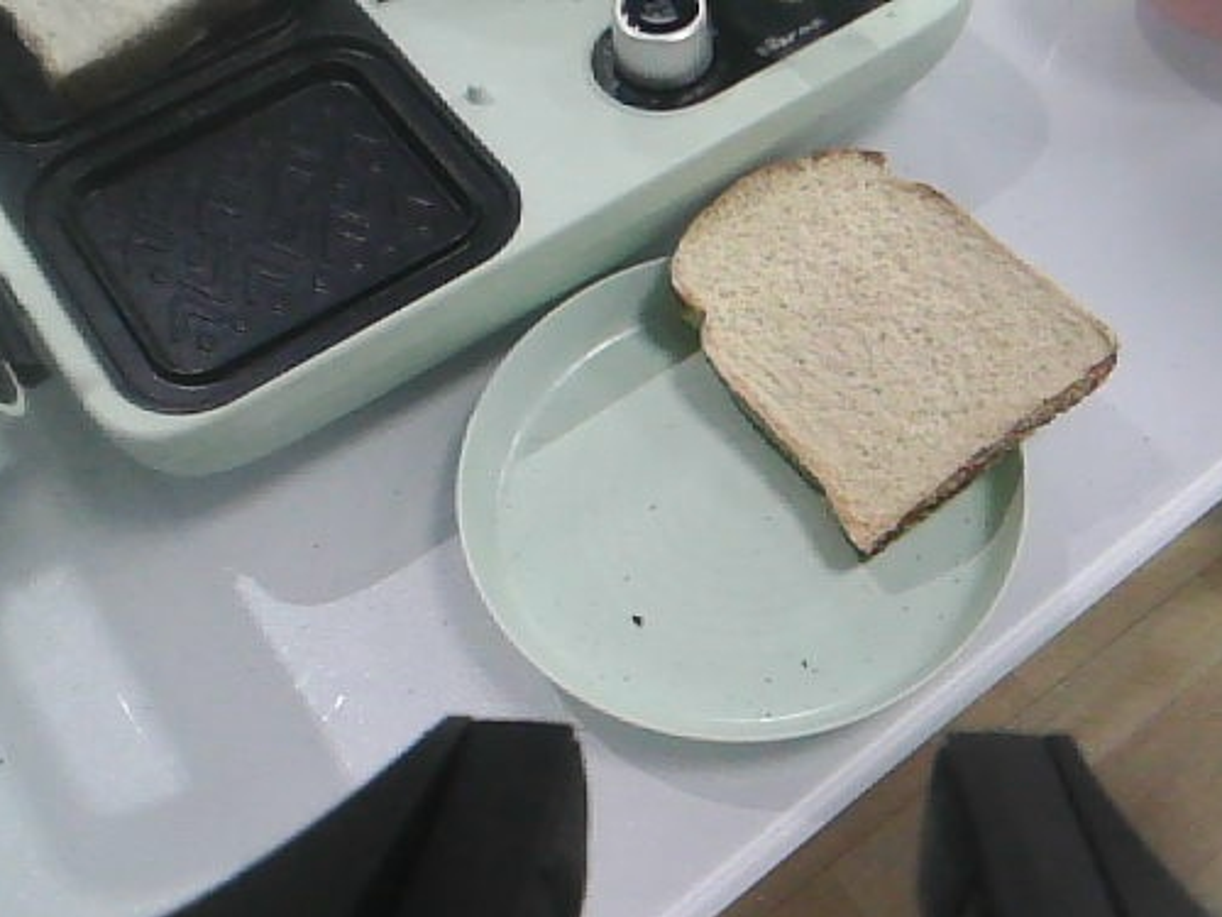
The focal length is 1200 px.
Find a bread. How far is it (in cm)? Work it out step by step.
Pixel: (876, 331)
Endpoints: (753, 417), (984, 229)
Size in the image = √((984 - 753)² + (417 - 229)²) = 298 px
True size ≈ 10.6 cm
Distance = focal length × true size / size in the image = 1200 × 10.6 / 298 = 42.7 cm
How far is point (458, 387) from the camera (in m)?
0.431
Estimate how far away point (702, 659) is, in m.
0.379
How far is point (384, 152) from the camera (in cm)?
41.2
